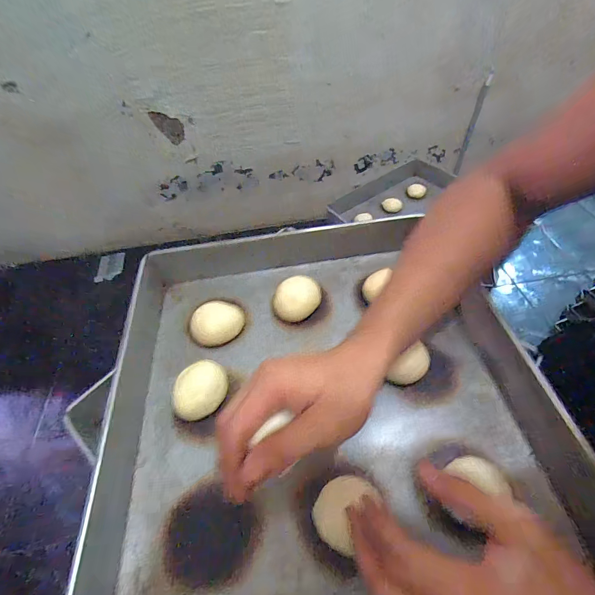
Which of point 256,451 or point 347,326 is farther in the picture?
point 347,326

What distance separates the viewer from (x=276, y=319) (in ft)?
1.438

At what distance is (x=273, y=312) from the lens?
439 millimetres

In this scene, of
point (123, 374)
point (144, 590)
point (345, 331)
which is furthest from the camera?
point (123, 374)

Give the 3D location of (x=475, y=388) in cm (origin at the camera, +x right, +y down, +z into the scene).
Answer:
(20.1, 10.2, 36.6)

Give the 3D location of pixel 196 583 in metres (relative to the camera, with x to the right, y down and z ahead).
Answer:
(-0.085, 0.241, 0.274)

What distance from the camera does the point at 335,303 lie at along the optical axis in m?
0.455

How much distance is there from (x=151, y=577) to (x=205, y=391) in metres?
0.158

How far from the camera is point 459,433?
1.103 ft

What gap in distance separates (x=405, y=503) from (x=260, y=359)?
0.215 metres

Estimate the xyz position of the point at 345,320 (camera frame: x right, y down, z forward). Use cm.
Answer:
(6.5, 3.1, 43.7)

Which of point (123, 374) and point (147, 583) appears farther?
point (123, 374)

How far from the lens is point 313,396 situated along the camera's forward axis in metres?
0.227

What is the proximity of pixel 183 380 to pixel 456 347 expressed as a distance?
324 millimetres

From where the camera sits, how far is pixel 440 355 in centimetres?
39.5

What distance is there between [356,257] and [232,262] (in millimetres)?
190

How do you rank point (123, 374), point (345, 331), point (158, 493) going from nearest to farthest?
1. point (158, 493)
2. point (345, 331)
3. point (123, 374)

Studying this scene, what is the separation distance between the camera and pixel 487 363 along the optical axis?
38.1 centimetres

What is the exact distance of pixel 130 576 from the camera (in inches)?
10.82

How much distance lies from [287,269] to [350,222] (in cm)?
11.7

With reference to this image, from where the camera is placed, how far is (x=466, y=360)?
0.387 meters

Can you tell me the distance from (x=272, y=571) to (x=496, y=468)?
0.218m
